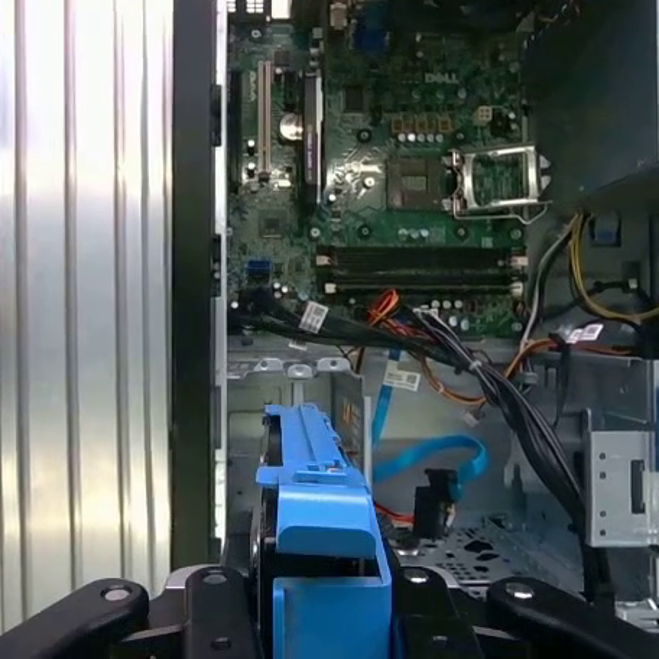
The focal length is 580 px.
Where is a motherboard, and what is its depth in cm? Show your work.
Pixel: (353, 116)
Endpoints: (375, 295), (379, 1)
Size in pixels = √((379 − 375)² + (295 − 1)²) = 294 px
Actual size ≈ 21.3 cm
Depth = focal length × actual size / size in pixels = 580 × 21.3 / 294 = 42.0 cm
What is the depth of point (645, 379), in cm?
30.8
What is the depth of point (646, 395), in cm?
30.6
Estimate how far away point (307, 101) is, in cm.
37.7
